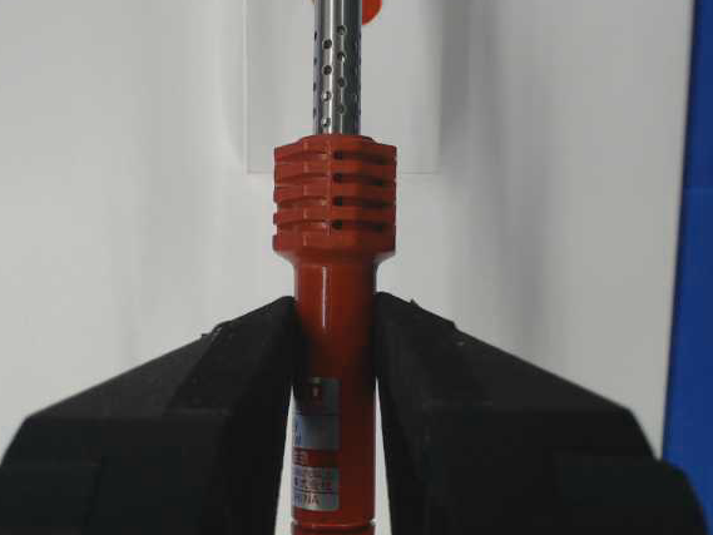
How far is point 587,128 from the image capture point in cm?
26.6

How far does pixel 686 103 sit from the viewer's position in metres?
0.271

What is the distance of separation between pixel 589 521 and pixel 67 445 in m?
0.048

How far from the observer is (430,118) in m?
0.255

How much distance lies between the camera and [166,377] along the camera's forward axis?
0.317 ft

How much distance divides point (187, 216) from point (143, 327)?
3.8cm

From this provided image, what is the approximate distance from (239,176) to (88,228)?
0.161 feet

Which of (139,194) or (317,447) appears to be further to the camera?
(139,194)

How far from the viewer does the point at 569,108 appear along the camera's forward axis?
264 millimetres

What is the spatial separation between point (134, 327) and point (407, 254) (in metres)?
0.090

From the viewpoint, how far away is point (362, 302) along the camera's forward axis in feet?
0.508

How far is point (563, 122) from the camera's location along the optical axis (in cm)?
26.4

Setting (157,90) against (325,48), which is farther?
(157,90)

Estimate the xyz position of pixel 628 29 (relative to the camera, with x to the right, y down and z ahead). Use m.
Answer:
(0.087, -0.076, 0.263)

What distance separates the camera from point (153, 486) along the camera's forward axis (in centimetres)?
7.1

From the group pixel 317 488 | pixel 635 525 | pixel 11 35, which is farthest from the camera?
pixel 11 35

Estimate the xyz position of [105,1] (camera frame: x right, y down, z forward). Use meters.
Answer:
(-0.074, -0.079, 0.241)

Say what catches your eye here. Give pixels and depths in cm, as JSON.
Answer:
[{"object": "soldering iron", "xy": [333, 266], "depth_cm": 15.4}]
